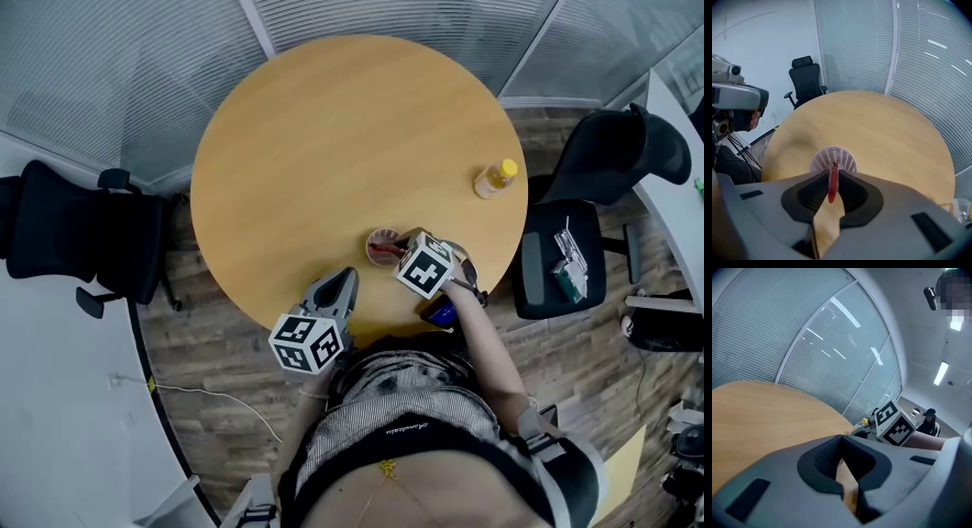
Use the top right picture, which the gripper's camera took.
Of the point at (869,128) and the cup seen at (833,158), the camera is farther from the point at (869,128).
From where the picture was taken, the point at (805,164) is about 21.6 cm away.
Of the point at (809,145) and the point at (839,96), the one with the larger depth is the point at (839,96).
